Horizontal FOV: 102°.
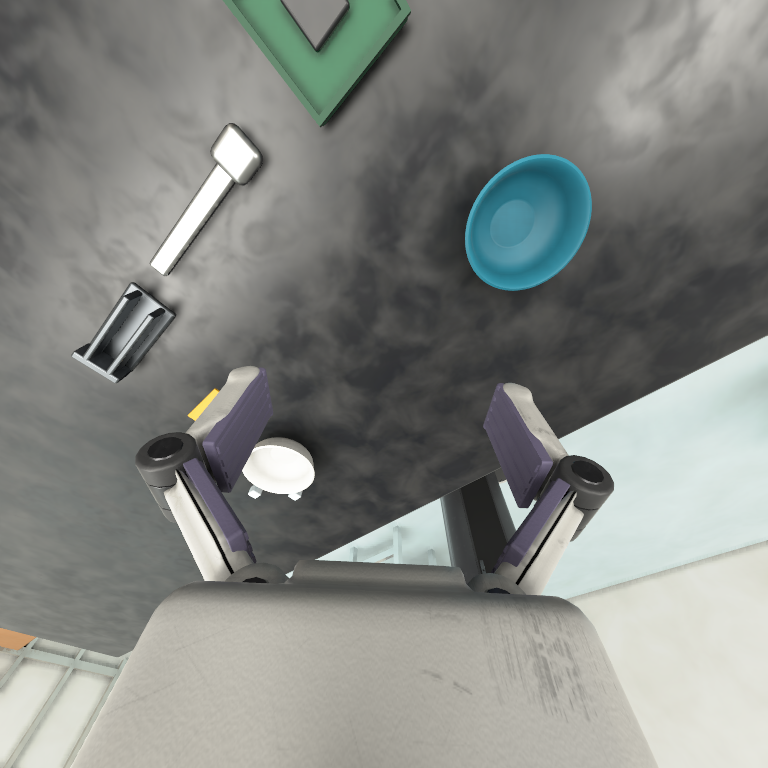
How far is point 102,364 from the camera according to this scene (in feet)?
1.015

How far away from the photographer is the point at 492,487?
3.618ft

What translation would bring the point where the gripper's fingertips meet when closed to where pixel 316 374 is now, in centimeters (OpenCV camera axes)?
(-7.3, -1.6, 20.2)

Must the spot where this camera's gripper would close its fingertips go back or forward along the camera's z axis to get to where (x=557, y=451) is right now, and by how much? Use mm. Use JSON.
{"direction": "back", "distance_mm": 38}

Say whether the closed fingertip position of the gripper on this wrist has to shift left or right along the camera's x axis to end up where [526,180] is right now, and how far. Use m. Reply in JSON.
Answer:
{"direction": "right", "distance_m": 0.106}

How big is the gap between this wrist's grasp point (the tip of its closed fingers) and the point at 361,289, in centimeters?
17.8

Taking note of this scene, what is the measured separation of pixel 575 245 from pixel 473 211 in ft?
0.270

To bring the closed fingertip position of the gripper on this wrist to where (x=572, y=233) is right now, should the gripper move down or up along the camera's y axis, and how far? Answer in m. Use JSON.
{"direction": "up", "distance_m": 0.118}

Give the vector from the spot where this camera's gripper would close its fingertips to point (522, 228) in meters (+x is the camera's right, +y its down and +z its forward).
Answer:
(0.114, -0.132, 0.114)

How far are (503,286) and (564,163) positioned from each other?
3.25 inches

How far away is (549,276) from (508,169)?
83 mm

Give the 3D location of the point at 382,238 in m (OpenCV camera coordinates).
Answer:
(-0.001, -0.124, 0.262)

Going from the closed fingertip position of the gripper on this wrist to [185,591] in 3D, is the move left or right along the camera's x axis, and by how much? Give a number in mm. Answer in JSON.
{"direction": "left", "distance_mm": 30}

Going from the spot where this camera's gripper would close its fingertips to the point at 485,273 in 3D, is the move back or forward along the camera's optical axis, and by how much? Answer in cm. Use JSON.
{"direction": "forward", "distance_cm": 10.8}

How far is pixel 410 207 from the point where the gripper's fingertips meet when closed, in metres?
0.188

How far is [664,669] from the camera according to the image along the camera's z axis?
193.6cm

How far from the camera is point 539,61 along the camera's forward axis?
202 mm

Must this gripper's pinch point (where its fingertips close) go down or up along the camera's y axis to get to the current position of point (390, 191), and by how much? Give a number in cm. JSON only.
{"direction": "up", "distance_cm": 15.7}

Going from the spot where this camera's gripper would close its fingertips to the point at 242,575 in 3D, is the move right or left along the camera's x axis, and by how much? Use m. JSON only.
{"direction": "left", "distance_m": 0.027}

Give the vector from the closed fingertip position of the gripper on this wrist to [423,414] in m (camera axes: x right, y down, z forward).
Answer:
(0.049, 0.031, 0.233)
